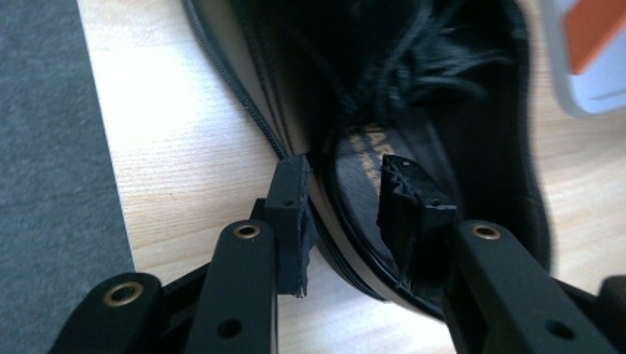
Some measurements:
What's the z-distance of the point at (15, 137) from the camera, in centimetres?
Around 67.5 cm.
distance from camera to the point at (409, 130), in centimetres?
Around 16.5 cm.
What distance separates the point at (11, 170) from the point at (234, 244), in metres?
About 0.870 m.
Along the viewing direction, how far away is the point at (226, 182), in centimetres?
It's about 17.7 cm away.
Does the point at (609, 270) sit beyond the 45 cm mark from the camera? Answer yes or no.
no
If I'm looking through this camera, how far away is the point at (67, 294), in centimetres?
Somewhere near 70.6 cm.
